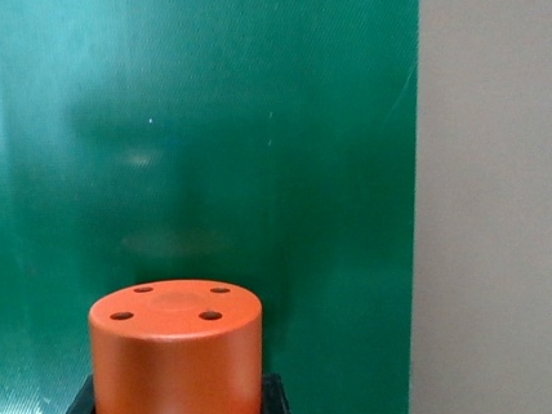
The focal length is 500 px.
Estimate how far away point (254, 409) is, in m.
0.130
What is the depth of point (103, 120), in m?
0.154
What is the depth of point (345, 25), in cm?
15.3
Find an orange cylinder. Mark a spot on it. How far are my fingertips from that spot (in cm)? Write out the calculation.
Where the fingertips would meet: at (185, 400), depth ≈ 16.4 cm
Orange cylinder: at (174, 395), depth ≈ 11.5 cm
Ahead = object depth - fingertip depth = 11.5 - 16.4 = -4.9 cm
Right of the fingertips ≈ 0.1 cm
Down from the fingertips ≈ -2.0 cm
Straight-line distance = √(ahead² + right² + down²) = √((-4.9)² + 0.1² + (-2.0)²) = 5.3 cm
